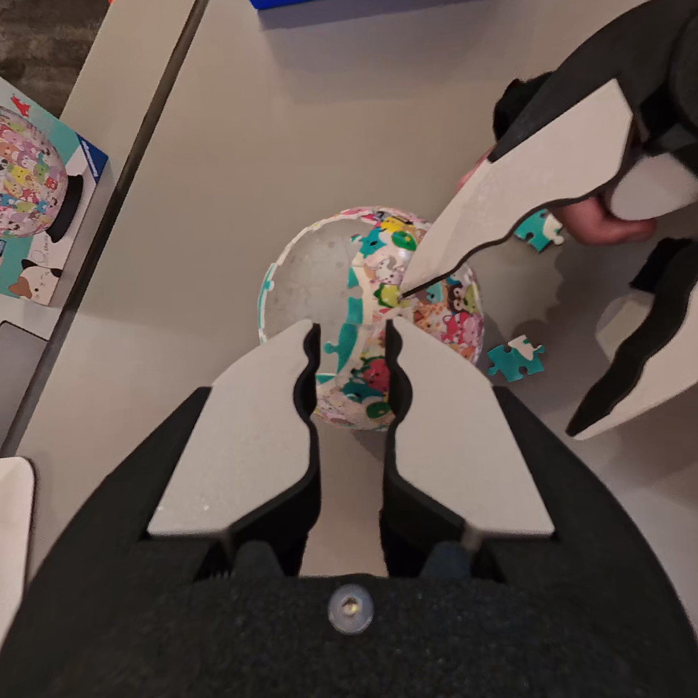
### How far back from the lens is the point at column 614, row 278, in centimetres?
24.6 centimetres

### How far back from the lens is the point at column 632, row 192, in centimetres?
14.4 centimetres

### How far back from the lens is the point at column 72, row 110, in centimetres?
49.4 centimetres

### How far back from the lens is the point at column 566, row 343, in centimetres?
24.8 centimetres

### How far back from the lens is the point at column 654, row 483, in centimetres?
21.7 centimetres

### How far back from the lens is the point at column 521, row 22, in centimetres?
30.6 centimetres

